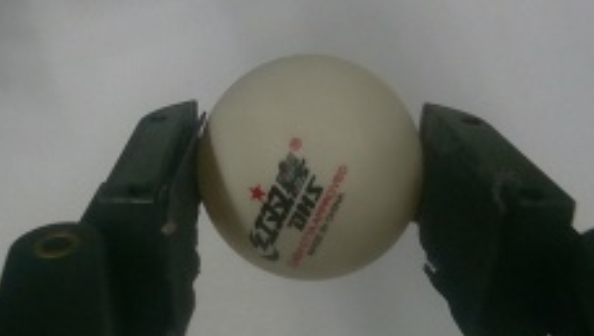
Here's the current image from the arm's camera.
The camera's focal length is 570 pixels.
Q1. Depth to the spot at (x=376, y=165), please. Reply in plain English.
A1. Maybe 8.8 centimeters.

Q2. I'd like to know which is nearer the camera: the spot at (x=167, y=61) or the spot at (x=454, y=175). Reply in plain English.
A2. The spot at (x=454, y=175) is closest.

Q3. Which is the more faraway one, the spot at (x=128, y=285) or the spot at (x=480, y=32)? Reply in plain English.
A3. The spot at (x=480, y=32) is further.

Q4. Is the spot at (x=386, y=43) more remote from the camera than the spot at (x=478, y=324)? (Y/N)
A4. Y

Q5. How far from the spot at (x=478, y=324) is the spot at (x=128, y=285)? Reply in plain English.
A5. Close to 4.7 centimeters.

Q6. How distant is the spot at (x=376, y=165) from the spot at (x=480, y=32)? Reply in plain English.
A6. 26.8 centimeters or so.

